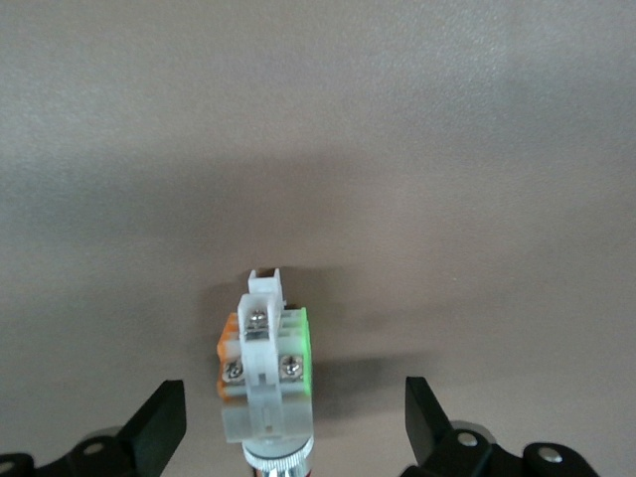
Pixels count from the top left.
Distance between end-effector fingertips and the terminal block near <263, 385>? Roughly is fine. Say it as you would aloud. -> Two inches
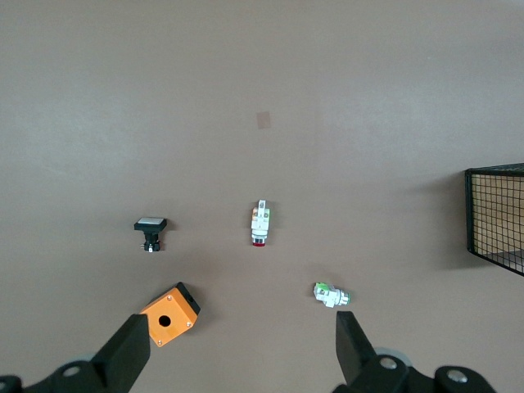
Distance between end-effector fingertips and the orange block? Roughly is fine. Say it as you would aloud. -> Seventeen inches
